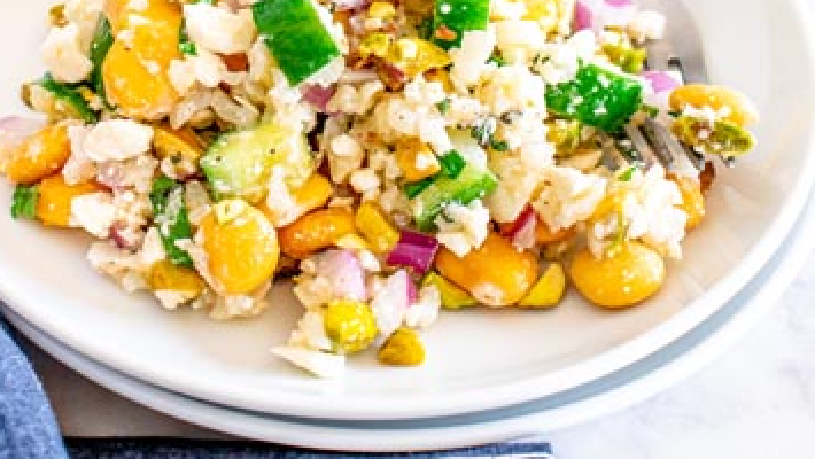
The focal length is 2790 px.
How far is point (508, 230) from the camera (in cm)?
61.7
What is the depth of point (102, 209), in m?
0.618
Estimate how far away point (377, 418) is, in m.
0.589
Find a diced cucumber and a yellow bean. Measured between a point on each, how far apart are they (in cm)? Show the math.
Diced cucumber: at (255, 161), depth ≈ 60.8 cm
Yellow bean: at (618, 274), depth ≈ 60.7 cm
Offset in the image plane ≈ 8.3 cm
Depth offset = 60.8 - 60.7 = 0.1 cm
Straight-line distance = √(offset in the image plane² + depth offset²) = √(8.3² + 0.1²) = 8.3 cm
